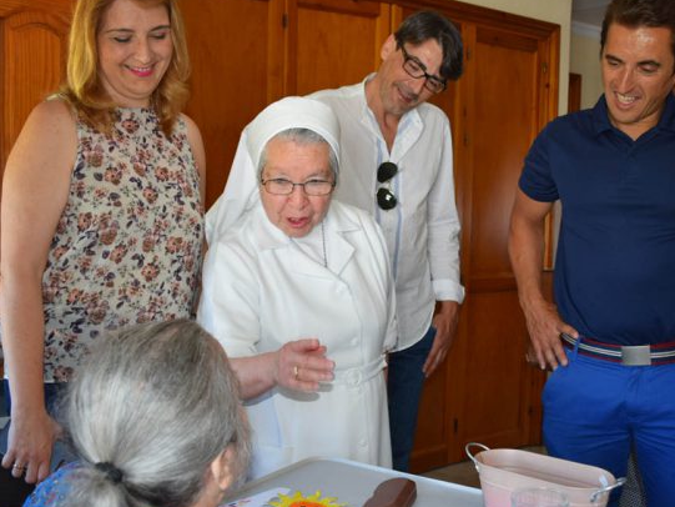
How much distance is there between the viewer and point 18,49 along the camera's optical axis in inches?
103

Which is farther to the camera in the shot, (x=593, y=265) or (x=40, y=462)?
(x=593, y=265)

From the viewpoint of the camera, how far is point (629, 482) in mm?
2122

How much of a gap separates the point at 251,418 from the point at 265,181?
0.53 metres

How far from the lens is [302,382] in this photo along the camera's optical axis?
1559 mm

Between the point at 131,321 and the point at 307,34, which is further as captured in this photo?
the point at 307,34

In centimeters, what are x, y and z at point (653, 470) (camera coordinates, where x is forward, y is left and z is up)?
(192, -75, -51)

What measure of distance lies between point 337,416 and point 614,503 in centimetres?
78

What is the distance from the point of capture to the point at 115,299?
1.73 metres

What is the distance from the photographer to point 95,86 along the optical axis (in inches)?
69.6

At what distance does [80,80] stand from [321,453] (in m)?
0.96

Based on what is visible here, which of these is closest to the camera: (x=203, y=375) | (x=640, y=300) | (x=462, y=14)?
(x=203, y=375)

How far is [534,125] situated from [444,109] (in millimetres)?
775

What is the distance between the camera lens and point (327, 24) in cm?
371

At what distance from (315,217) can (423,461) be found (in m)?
2.78

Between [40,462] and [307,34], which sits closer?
[40,462]

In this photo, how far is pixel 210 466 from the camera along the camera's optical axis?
1.02 meters

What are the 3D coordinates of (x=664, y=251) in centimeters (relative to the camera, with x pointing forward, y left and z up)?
(192, -76, 0)

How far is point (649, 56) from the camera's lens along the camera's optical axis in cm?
186

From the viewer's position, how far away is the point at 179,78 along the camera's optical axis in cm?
194

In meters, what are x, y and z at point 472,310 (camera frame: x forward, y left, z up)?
(4.46, -0.74, -0.31)

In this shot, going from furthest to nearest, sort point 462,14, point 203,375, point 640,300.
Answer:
point 462,14 > point 640,300 > point 203,375

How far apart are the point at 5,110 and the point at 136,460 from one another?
6.47 feet
